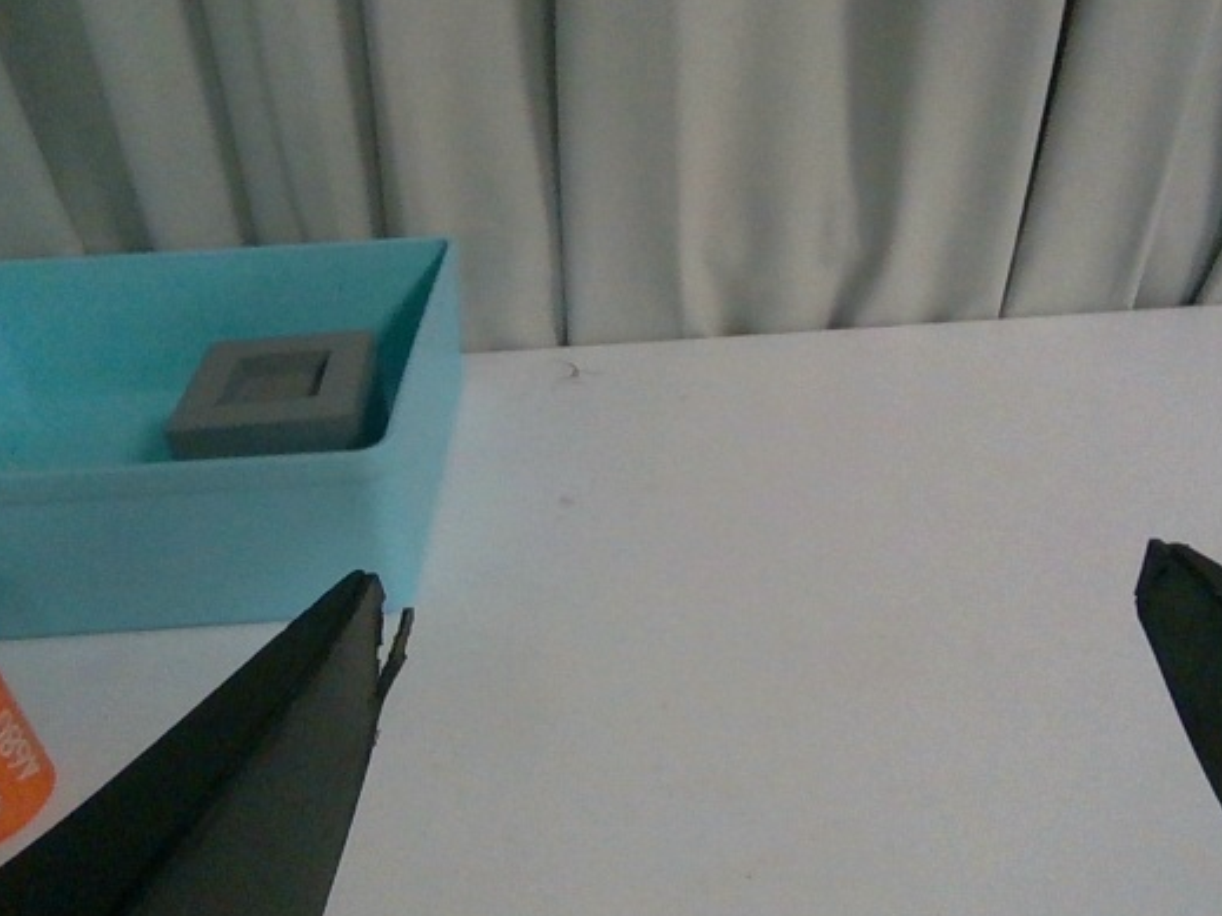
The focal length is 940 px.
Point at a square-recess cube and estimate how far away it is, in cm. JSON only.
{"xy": [262, 394], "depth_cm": 48.0}
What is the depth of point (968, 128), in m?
0.602
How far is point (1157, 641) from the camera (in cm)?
9.9
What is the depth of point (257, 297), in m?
0.607
